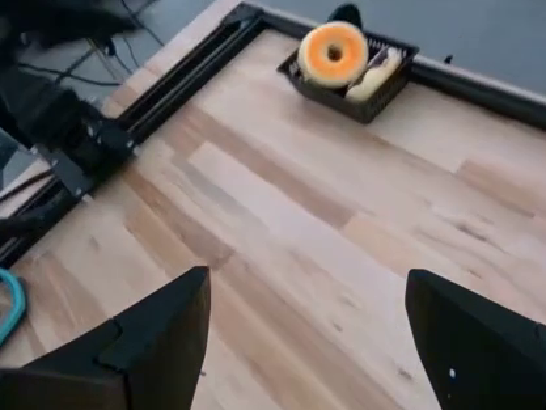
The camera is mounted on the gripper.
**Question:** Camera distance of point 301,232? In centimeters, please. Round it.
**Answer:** 51

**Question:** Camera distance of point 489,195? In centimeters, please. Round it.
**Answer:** 45

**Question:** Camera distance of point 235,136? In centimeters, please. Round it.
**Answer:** 63

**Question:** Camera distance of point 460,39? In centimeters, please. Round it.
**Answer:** 183

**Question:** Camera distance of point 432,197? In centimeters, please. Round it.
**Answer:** 47

